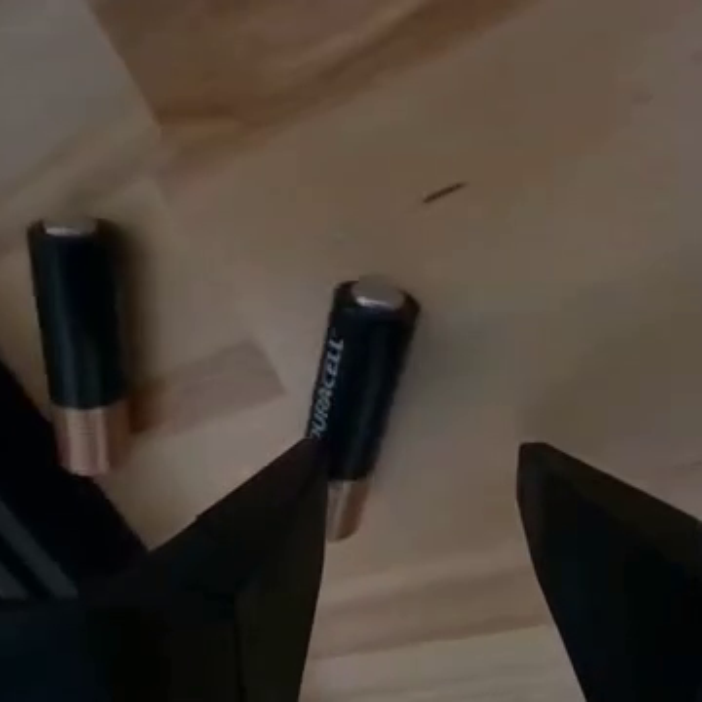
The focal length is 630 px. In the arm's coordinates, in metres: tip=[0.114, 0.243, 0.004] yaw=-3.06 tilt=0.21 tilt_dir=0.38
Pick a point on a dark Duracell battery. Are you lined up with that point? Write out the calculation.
Dark Duracell battery: at (373, 314)
Where the gripper would land: (426, 443)
Error right in the image ≈ -0.009 m
Error up in the image ≈ 0.027 m
Image right, in the arm's axes = (cos(yaw), sin(yaw)) = (cos(-3.06), sin(-3.06)) = (-0.997, -0.082)
Image up, in the arm's axes = (-sin(yaw), cos(yaw)) = (0.082, -0.997)
Move = error right × image right + error up × image up = -0.009 × (-0.997, -0.082) + 0.027 × (0.082, -0.997) = (0.011, -0.026) m
Goal = tip + move = (0.114, 0.243) + (0.011, -0.026) = (0.125, 0.217) m
Length of the move = √(0.011² + (-0.026)²) = 0.028 m
Lined up (within 0.02 m)? 0.028 ≥ 0.02, so no
